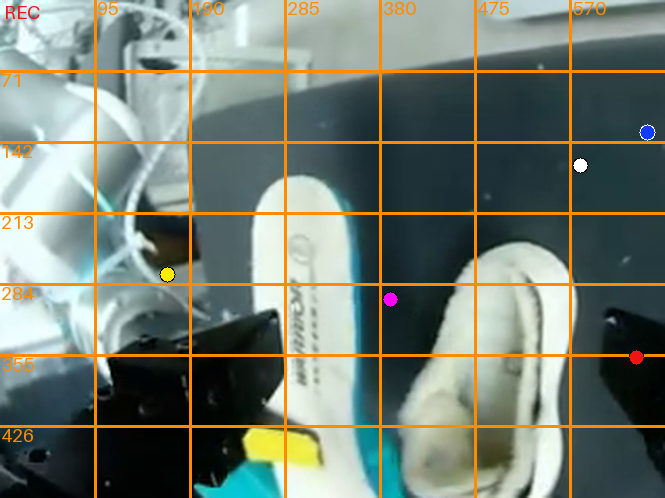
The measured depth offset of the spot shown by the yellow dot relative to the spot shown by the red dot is 1.32 meters.
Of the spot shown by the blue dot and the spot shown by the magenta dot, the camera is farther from the spot shown by the magenta dot.
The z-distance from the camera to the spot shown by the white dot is 0.24 meters.
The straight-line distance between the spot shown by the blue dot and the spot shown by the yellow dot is 1.40 meters.
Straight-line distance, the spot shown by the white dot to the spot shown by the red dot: 0.21 meters.
